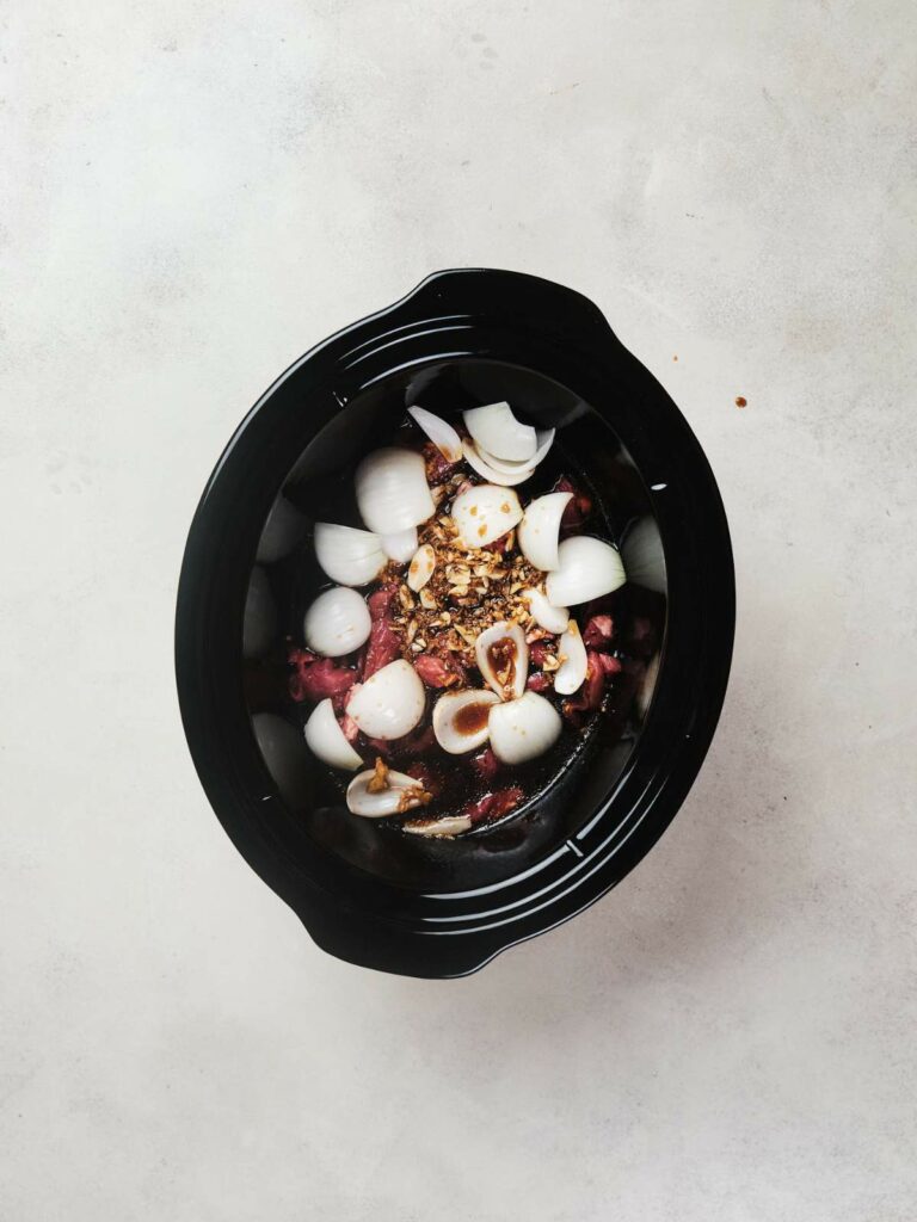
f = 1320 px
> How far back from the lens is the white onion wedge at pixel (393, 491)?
68 centimetres
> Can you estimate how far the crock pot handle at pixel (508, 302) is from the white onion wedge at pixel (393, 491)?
12 centimetres
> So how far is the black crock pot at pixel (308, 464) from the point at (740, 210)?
29 centimetres
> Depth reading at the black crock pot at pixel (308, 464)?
64 centimetres
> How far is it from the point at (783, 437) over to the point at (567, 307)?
18 centimetres
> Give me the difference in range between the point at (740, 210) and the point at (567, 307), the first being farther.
11 centimetres
